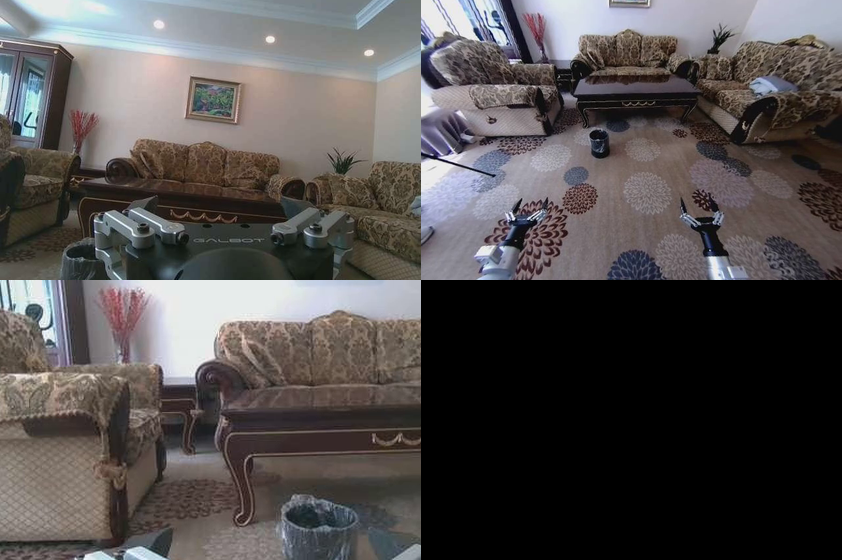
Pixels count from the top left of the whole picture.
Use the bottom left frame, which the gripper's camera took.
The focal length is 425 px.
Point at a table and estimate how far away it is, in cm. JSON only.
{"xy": [409, 421], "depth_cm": 170.5}
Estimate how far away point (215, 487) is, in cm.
230.4
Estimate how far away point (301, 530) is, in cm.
113.8
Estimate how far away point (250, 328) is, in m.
3.343
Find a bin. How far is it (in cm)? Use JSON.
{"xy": [317, 538], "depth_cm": 112.4}
